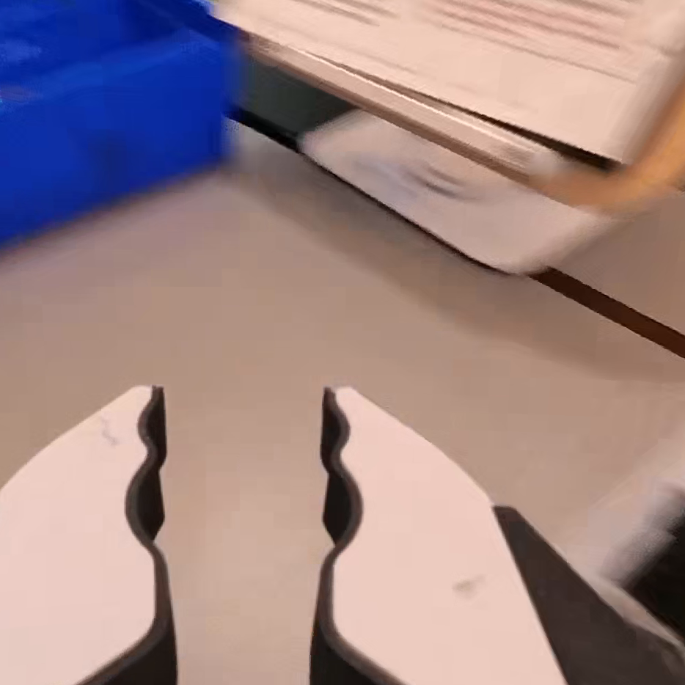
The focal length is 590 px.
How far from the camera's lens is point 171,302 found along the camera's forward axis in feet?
1.35

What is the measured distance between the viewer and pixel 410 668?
0.216 feet

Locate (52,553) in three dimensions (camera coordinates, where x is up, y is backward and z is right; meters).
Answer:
(-0.030, -0.074, -0.041)

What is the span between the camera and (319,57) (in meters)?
0.43

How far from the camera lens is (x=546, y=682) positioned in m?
0.07

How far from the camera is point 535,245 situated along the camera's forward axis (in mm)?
482

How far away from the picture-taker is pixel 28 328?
1.242 feet

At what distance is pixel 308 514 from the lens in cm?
30.6

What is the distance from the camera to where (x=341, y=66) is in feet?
1.39

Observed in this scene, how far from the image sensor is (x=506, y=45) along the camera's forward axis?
376 millimetres
